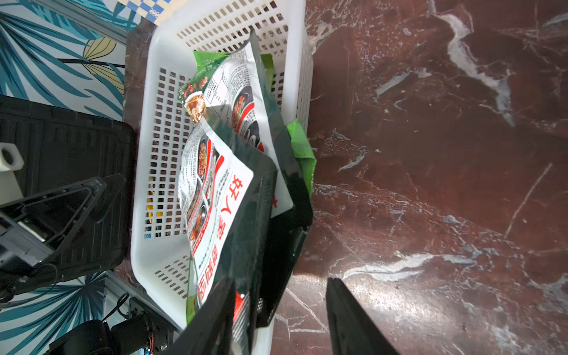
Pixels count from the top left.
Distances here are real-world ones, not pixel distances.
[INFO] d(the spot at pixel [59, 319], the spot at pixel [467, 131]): 97 centimetres.
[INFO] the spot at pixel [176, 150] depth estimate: 33 centimetres.
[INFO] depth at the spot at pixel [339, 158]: 24 centimetres.
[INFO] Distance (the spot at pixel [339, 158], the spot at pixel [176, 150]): 26 centimetres.
